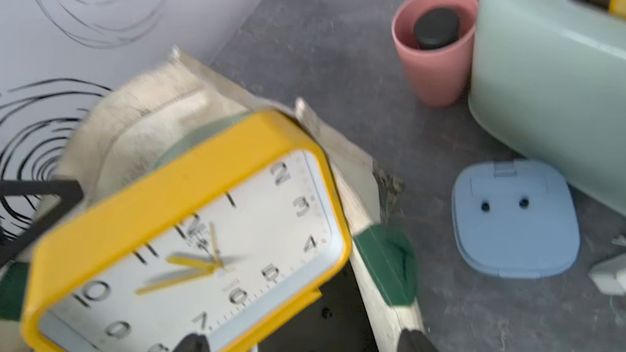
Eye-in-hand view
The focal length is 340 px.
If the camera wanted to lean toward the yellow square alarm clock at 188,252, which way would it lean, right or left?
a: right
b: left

b: left

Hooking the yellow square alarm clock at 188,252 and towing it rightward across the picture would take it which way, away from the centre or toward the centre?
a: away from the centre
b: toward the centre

b: toward the centre

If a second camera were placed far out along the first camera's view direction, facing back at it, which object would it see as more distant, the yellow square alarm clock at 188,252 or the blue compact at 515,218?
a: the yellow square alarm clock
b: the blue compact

a: the yellow square alarm clock

